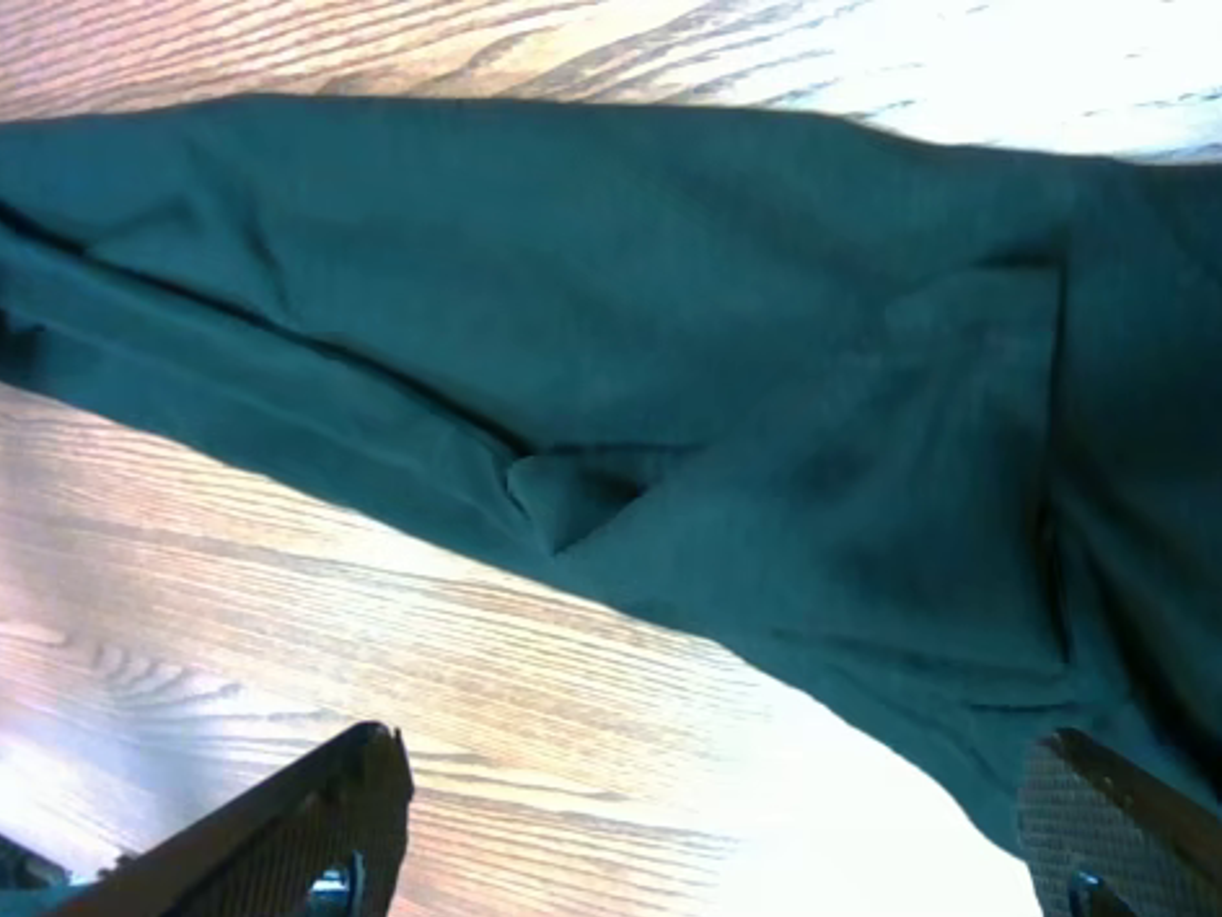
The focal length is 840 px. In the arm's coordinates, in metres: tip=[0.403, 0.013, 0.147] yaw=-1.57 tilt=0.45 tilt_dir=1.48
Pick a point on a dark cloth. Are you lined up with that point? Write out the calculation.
Dark cloth: pixel (1039, 436)
Where the gripper would land: (941, 436)
Error right in the image ≈ 0.021 m
Error up in the image ≈ 0.003 m
Image right, in the arm's axes = (cos(yaw), sin(yaw)) = (cos(-1.57), sin(-1.57)) = (0.001, -1.000)
Image up, in the arm's axes = (-sin(yaw), cos(yaw)) = (1.000, 0.001)
Move = error right * image right + error up * image up = 0.021 * (0.001, -1.000) + 0.003 * (1.000, 0.001) = (0.003, -0.021) m
Target = tip + move = (0.403, 0.013) + (0.003, -0.021) = (0.406, -0.008) m
Length of the move = sqrt(0.003^2 + (-0.021)^2) = 0.021 m
Lined up (within 0.02 m)? 0.021 >= 0.02, so no
